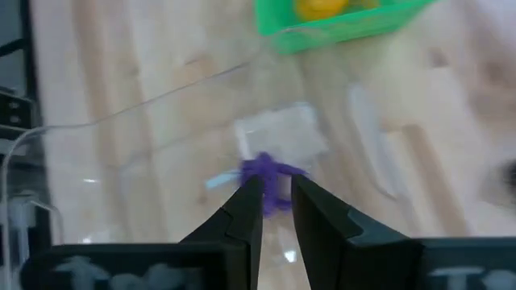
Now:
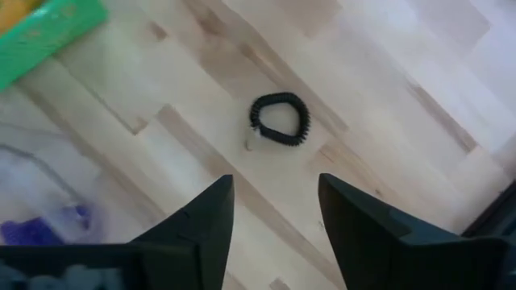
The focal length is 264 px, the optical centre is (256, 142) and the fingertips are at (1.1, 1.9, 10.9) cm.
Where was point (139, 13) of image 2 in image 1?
[428, 37]
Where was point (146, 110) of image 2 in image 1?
[395, 119]
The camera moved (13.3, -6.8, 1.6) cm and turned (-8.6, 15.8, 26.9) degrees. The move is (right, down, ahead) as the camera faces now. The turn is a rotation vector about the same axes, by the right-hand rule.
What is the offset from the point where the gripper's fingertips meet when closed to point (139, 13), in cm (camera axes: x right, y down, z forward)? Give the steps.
Same point in image 1: (428, 37)
Lens distortion: small
Without the rotation = (428, 37) rotated by (8.6, -15.8, -26.9) degrees = (280, -48)
Disparity in x = 280 - 139 = 141 px
Pixels from centre = 280 - 256 = 24 px
Depth = (focal length × move right - pixels from centre × move ahead) / disparity = (264 × 13.3 - 24 × 1.6) / 141 = (3511.2 - 38.4) / 141 = 3472.8 / 141 = 24.6 cm
Right of the camera ≈ -11.1 cm
Down from the camera ≈ -12.3 cm
Offset = (right, down, depth) - fingertips = (-11.1, -12.3, 24.6) - (1.1, 1.9, 10.9) = (-12.2, -14.2, 13.7) cm
Between the fingers? no
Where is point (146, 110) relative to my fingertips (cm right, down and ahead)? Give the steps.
Same point in image 1: (395, 119)
Lens distortion: small
Without the rotation = (395, 119) rotated by (8.6, -15.8, -26.9) degrees = (286, 42)
Disparity in x = 286 - 146 = 140 px
Pixels from centre = 286 - 256 = 30 px
Depth = (focal length × move right - pixels from centre × move ahead) / disparity = (264 × 13.3 - 30 × 1.6) / 140 = (3511.2 - 48) / 140 = 3463.2 / 140 = 24.7 cm
Right of the camera = (x - centre x) × depth / focal length = (146 - 256) × 24.7 / 264 = -10.3 cm
Down from the camera = (y - centre y) × depth / focal length = (110 - 142) × 24.7 / 264 = -3.0 cm
Offset = (right, down, depth) - fingertips = (-10.3, -3.0, 24.7) - (1.1, 1.9, 10.9) = (-11.4, -4.9, 13.8) cm
Between the fingers? no
